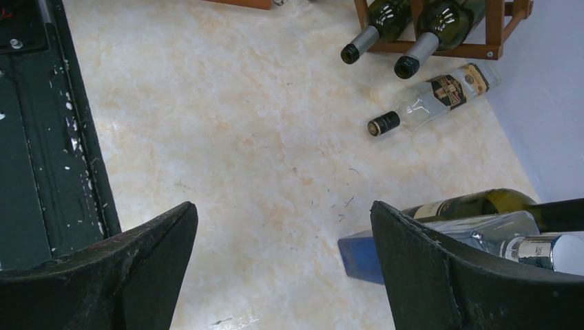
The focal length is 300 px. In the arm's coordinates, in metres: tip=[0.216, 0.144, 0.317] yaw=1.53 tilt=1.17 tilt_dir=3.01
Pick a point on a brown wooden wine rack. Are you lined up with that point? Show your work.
Brown wooden wine rack: pixel (493, 37)
Going straight down, the gripper lands at: (239, 238)
Gap right in the picture ≈ 0.320 m
Gap up in the picture ≈ 0.268 m
Picture right, in the arm's axes = (cos(yaw), sin(yaw)) = (cos(1.53), sin(1.53)) = (0.041, 0.999)
Picture up, in the arm's axes = (-sin(yaw), cos(yaw)) = (-0.999, 0.041)
Move = gap right × picture right + gap up × picture up = 0.320 × (0.041, 0.999) + 0.268 × (-0.999, 0.041) = (-0.255, 0.331) m
New position = tip + move = (0.216, 0.144) + (-0.255, 0.331) = (-0.039, 0.475) m
Distance to move = √((-0.255)² + 0.331²) = 0.418 m
Lined up (within 0.02 m)? 0.418 ≥ 0.02, so no
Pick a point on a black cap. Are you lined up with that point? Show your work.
Black cap: pixel (406, 68)
Going straight down, the gripper lands at: (239, 238)
Gap right in the picture ≈ 0.193 m
Gap up in the picture ≈ 0.213 m
Picture right, in the arm's axes = (cos(yaw), sin(yaw)) = (cos(1.53), sin(1.53)) = (0.041, 0.999)
Picture up, in the arm's axes = (-sin(yaw), cos(yaw)) = (-0.999, 0.041)
Move = gap right × picture right + gap up × picture up = 0.193 × (0.041, 0.999) + 0.213 × (-0.999, 0.041) = (-0.205, 0.202) m
New position = tip + move = (0.216, 0.144) + (-0.205, 0.202) = (0.011, 0.346) m
Distance to move = √((-0.205)² + 0.202²) = 0.288 m
Lined up (within 0.02 m)? 0.288 ≥ 0.02, so no
